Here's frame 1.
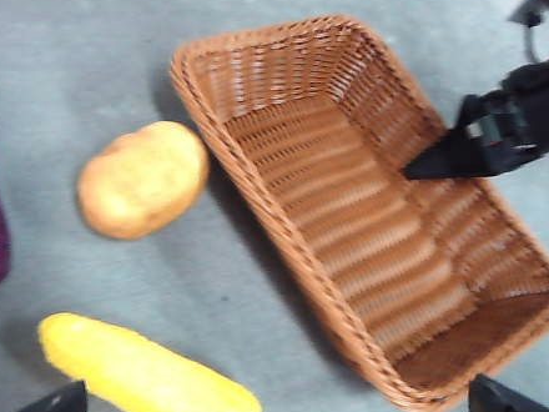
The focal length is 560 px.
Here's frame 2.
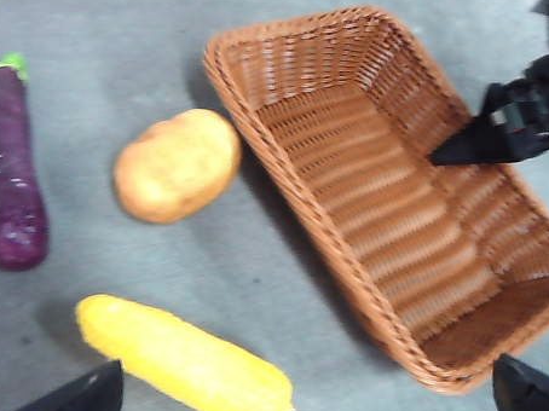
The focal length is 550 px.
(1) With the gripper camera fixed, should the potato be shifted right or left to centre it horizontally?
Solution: right
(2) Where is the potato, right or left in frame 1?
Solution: left
